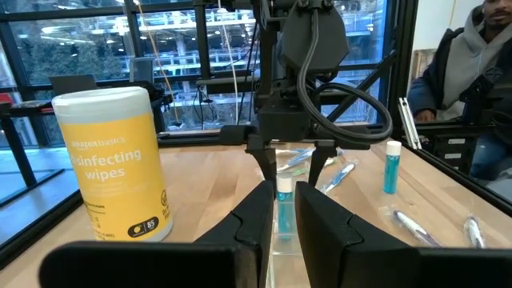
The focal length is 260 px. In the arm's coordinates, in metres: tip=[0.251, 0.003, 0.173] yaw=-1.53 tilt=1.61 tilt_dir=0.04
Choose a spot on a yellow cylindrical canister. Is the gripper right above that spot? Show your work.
Yellow cylindrical canister: at (104, 115)
Going straight down, the gripper lands: below the picture
Offset right in the picture ≈ -0.184 m
Offset up in the picture ≈ 0.187 m
Picture right, in the arm's axes = (cos(yaw), sin(yaw)) = (cos(-1.53), sin(-1.53)) = (0.041, -0.999)
Picture up, in the arm's axes = (-sin(yaw), cos(yaw)) = (0.999, 0.041)
Move = offset right · picture right + offset up · picture up = -0.184 · (0.041, -0.999) + 0.187 · (0.999, 0.041) = (0.179, 0.191) m
Goal = tip + move = (0.251, 0.003) + (0.179, 0.191) = (0.430, 0.194) m
Length of the move = √(0.179² + 0.191²) = 0.262 m
Lined up (within 0.02 m)? 0.262 ≥ 0.02, so no
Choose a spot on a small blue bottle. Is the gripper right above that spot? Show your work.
Small blue bottle: at (394, 148)
Going straight down, the gripper lands: below the picture
Offset right in the picture ≈ 0.216 m
Offset up in the picture ≈ 0.320 m
Picture right, in the arm's axes = (cos(yaw), sin(yaw)) = (cos(-1.53), sin(-1.53)) = (0.041, -0.999)
Picture up, in the arm's axes = (-sin(yaw), cos(yaw)) = (0.999, 0.041)
Move = offset right · picture right + offset up · picture up = 0.216 · (0.041, -0.999) + 0.320 · (0.999, 0.041) = (0.329, -0.203) m
Goal = tip + move = (0.251, 0.003) + (0.329, -0.203) = (0.580, -0.200) m
Length of the move = √(0.329² + (-0.203)²) = 0.387 m
Lined up (within 0.02 m)? 0.387 ≥ 0.02, so no
